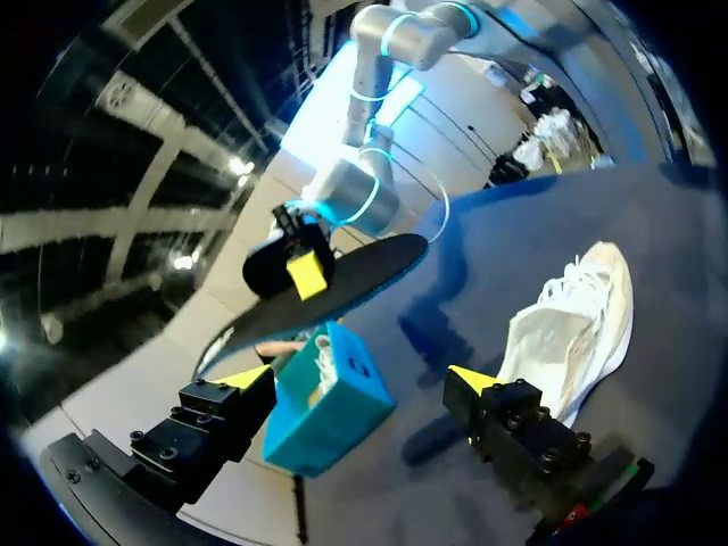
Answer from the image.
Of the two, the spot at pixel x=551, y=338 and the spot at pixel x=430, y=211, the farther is the spot at pixel x=430, y=211.
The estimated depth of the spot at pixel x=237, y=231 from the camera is 91.5 in.
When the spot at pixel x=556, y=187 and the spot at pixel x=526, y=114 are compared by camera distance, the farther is the spot at pixel x=526, y=114.
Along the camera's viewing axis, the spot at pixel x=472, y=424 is 3.1 in out.
